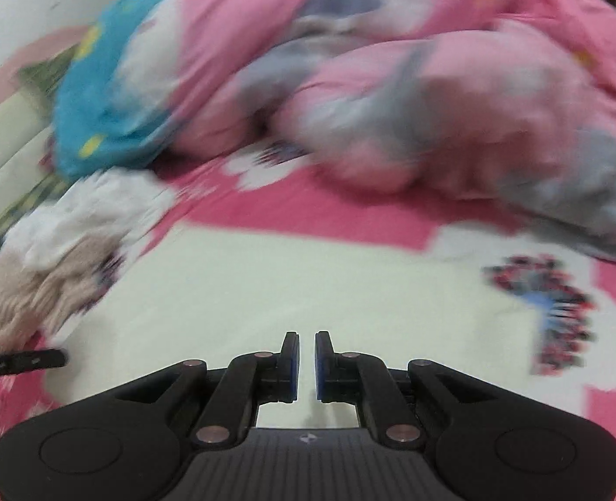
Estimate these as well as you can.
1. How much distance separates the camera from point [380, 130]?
12.3 in, roughly.
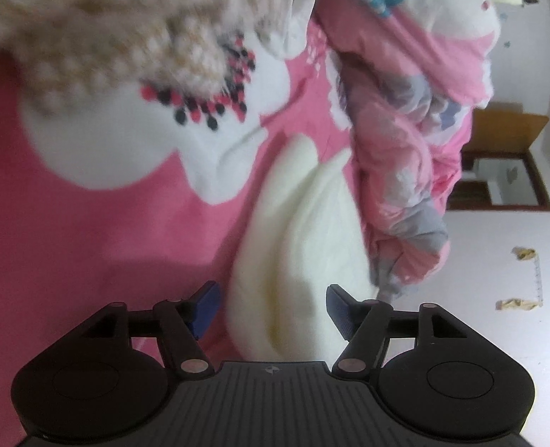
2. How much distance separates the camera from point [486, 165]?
87.8 in, roughly.
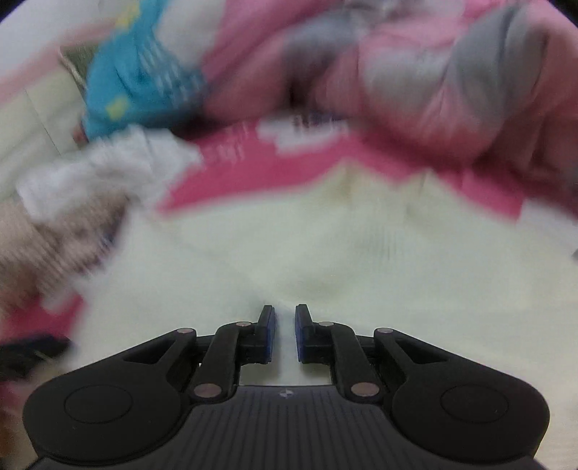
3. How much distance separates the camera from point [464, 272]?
5.5 in, roughly.
